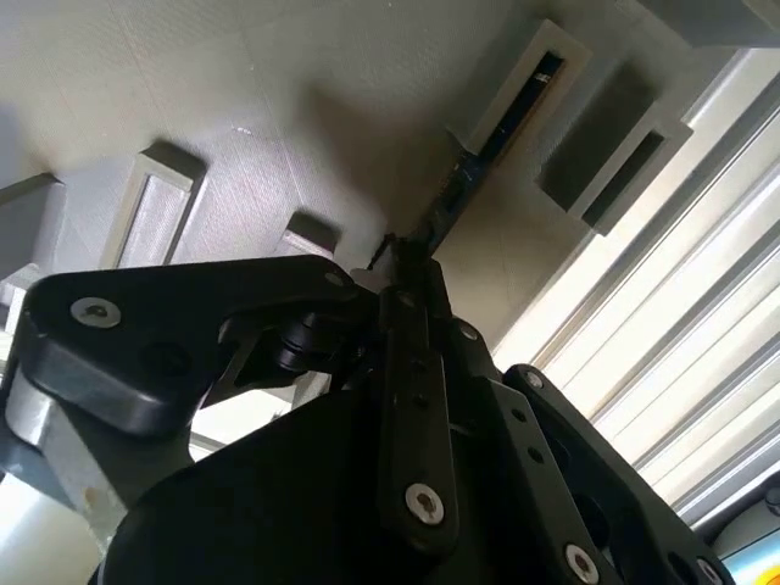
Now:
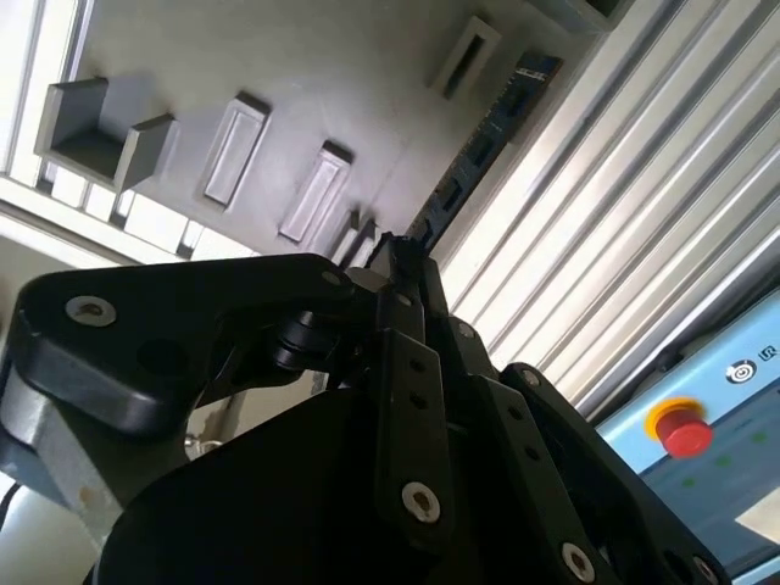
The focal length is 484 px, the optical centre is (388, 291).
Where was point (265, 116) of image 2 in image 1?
[194, 180]
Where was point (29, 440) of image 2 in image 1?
on the gripper
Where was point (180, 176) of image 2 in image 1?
[75, 264]
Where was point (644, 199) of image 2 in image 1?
[771, 289]
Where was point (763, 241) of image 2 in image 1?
out of view
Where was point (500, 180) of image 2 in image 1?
[560, 266]
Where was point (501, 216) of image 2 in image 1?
[558, 313]
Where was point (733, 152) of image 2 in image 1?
out of view
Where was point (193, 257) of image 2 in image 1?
hidden
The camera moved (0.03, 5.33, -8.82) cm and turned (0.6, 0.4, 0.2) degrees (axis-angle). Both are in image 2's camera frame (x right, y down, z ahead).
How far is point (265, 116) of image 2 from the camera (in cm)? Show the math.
In image 1: (194, 180)
Lens distortion: small
With the camera's turn undone = (194, 180) rotated by (-0.6, -0.4, -0.2) degrees = (190, 186)
Disparity in x = 190 - 265 = -75 px
Pixels from centre = 190 - 388 = -198 px
Depth = (focal length * move right - pixels from centre * move ahead) / disparity = (484 * 0.03 - (-198) * (-8.82)) / (-75) = (14.52 - 1746.36) / (-75) = -1731.84 / (-75) = 23.1 cm
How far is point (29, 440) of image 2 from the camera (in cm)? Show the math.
In image 1: it moves with the camera, so can't triangulate
Estimated depth ~ 7.0 cm
